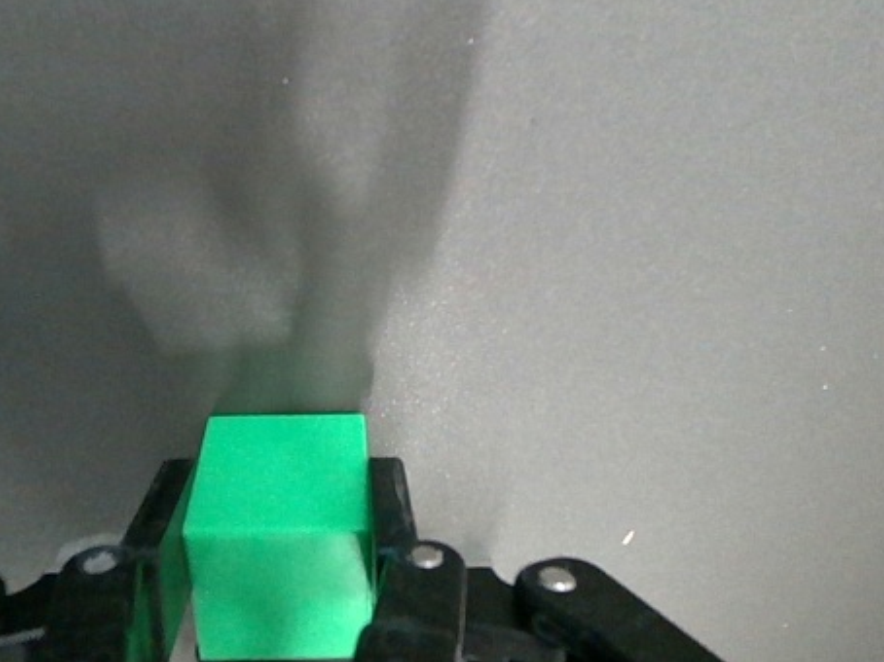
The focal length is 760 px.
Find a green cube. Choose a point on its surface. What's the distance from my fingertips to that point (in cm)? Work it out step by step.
Where the fingertips would meet: at (283, 535), depth: about 16.4 cm
Green cube: at (275, 532), depth: about 13.5 cm
Ahead = object depth - fingertip depth = 13.5 - 16.4 = -2.9 cm
Right of the fingertips: about 0.0 cm
Down from the fingertips: about -1.1 cm
Total distance = sqrt(ahead^2 + right^2 + down^2) = sqrt((-2.9)^2 + 0.0^2 + (-1.1)^2) = 3.1 cm
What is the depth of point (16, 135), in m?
0.135
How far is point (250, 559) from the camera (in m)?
0.138
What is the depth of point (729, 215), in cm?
15.7
